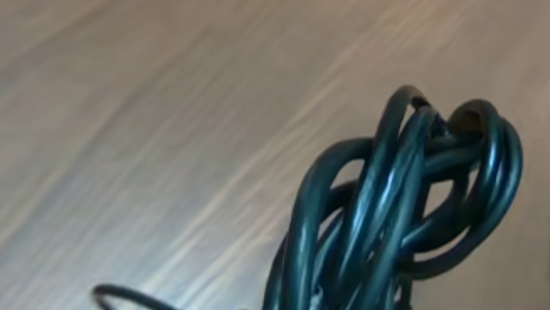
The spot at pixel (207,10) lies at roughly 53 centimeters from the camera.
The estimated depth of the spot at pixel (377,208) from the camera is 12 centimeters.
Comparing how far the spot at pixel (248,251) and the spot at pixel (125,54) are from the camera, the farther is the spot at pixel (125,54).
